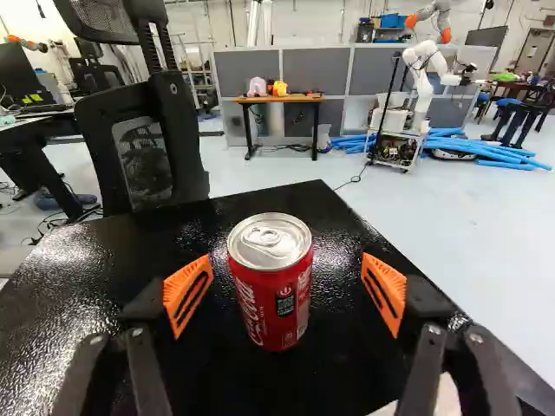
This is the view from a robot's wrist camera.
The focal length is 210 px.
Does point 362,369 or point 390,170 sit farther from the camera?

point 390,170

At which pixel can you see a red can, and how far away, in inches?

273,299, 5.2 in

